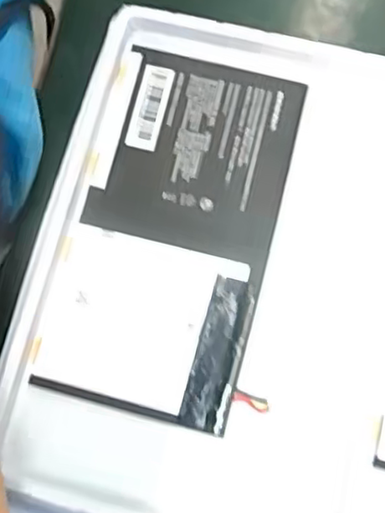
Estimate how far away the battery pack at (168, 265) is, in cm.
29.7
